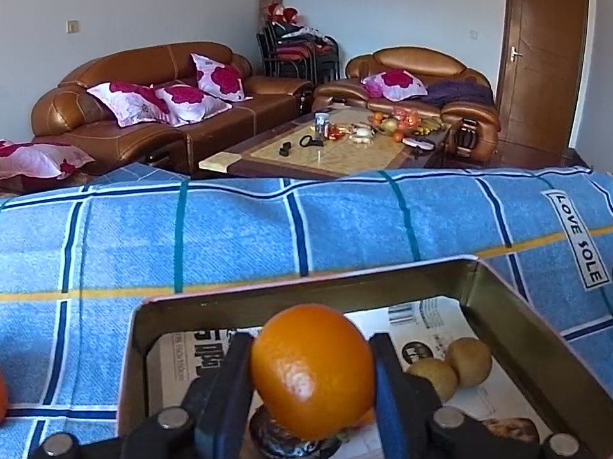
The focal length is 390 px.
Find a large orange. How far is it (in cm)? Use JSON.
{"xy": [313, 369], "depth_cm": 9.4}
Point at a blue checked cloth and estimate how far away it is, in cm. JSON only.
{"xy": [226, 243], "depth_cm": 24.5}
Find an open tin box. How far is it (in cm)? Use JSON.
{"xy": [539, 332], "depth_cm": 17.5}
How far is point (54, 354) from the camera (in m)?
0.193
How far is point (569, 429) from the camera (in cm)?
15.1
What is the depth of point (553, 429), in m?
0.160
